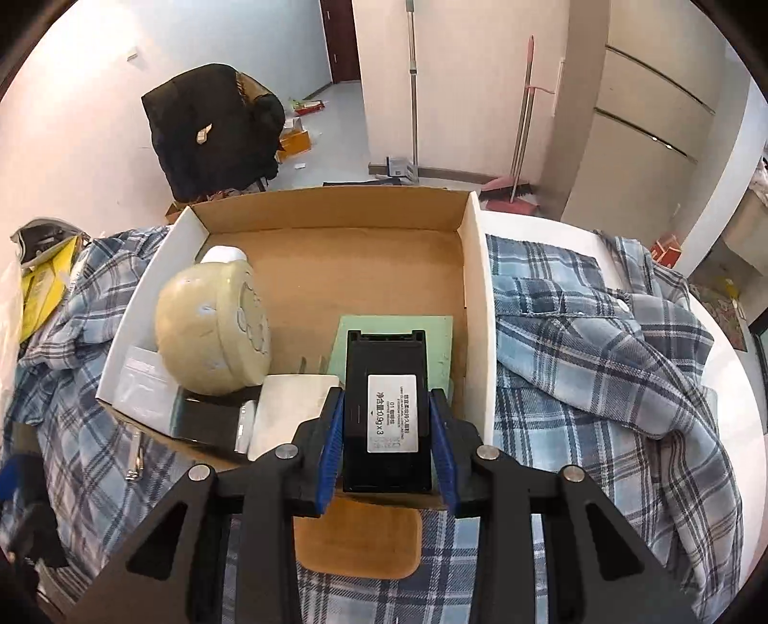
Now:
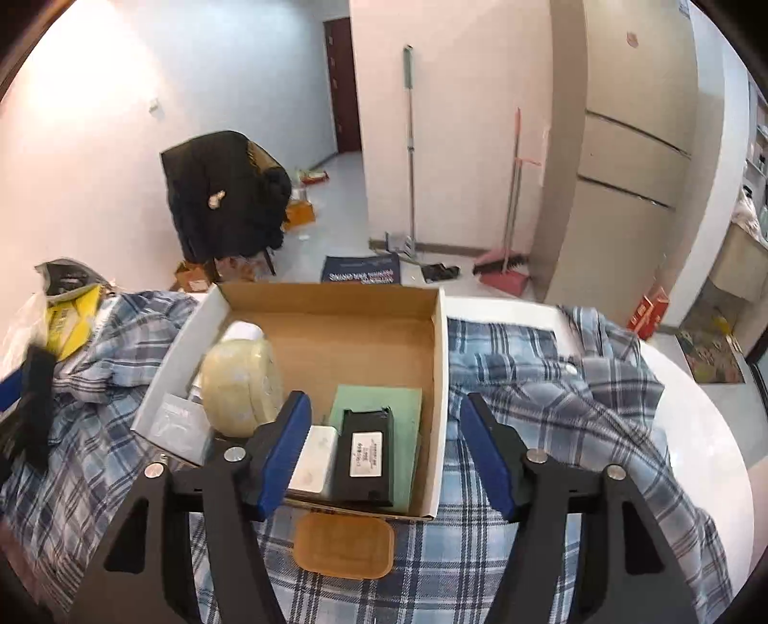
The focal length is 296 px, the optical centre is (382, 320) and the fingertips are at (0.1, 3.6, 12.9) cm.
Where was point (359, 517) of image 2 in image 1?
[375, 504]
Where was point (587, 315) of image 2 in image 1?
[630, 245]
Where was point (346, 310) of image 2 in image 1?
[350, 222]
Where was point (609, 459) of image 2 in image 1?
[671, 422]
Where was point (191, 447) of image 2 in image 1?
[160, 412]
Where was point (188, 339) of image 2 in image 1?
[156, 275]
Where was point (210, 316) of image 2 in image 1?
[182, 243]
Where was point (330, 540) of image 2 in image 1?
[337, 533]
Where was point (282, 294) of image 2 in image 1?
[268, 207]
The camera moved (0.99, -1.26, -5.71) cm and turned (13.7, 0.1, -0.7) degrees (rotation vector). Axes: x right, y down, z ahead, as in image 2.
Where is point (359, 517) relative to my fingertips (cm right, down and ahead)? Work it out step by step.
In image 1: (375, 504)
Lens distortion: too large to triangulate
Depth: about 15.2 cm
Right of the camera: about -1.4 cm
Down from the camera: about 12.1 cm
From the fingertips = (right, down, depth) - fingertips = (-1.4, 12.1, 15.2) - (0.1, 3.6, 12.9) = (-1.5, 8.5, 2.3) cm
Would the fingertips close on that exact spot? no
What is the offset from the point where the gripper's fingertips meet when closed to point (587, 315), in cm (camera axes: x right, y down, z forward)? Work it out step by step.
In image 1: (630, 245)
Lens distortion: too large to triangulate
Depth: about 26.4 cm
Right of the camera: about 22.2 cm
Down from the camera: about -0.6 cm
From the fingertips = (right, down, depth) - fingertips = (22.2, -0.6, 26.4) - (0.1, 3.6, 12.9) = (22.1, -4.2, 13.5) cm
Would the fingertips close on that exact spot? no
